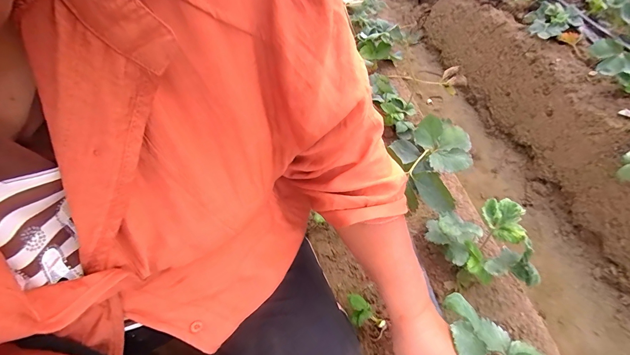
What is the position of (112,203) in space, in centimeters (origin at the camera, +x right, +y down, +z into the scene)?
(-11.6, 1.5, 17.3)

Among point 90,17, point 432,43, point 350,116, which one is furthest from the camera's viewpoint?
point 432,43

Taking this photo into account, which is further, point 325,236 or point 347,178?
point 325,236

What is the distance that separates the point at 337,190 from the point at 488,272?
0.262 meters

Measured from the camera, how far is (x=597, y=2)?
3.195 ft

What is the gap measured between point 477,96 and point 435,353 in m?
1.006

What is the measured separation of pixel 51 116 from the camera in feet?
0.472

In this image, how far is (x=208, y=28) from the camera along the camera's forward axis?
162mm

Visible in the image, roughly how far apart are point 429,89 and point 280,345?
3.841ft

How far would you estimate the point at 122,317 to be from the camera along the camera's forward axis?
25.8 cm

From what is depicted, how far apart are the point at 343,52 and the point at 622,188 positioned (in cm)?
85.2

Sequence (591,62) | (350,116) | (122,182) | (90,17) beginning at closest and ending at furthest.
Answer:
(90,17) < (122,182) < (350,116) < (591,62)

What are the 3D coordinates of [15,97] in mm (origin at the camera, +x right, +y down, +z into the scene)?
(-146, -39, 147)

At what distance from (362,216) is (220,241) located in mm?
139

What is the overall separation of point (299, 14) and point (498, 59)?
1095 millimetres

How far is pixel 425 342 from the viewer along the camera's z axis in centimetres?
30.1

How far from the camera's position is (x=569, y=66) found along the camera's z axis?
2.811ft

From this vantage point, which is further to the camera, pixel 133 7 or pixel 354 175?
pixel 354 175

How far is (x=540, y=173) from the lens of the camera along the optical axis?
866 mm

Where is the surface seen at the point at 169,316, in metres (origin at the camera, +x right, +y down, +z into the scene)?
(-0.139, 0.132, 0.287)

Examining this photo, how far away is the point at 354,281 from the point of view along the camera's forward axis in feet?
1.559

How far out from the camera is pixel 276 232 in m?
0.345

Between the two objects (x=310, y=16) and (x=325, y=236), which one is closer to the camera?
(x=310, y=16)
